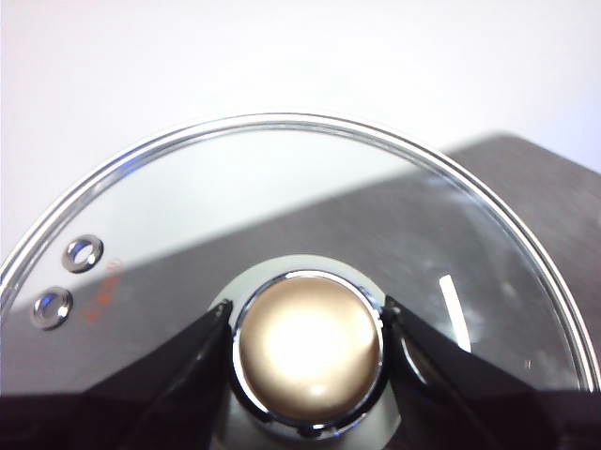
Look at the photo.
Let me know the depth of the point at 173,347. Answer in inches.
3.8 inches.
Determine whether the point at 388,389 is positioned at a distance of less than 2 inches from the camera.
No.
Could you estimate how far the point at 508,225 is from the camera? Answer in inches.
7.3 inches.
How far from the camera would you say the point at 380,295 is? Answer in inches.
5.1 inches.
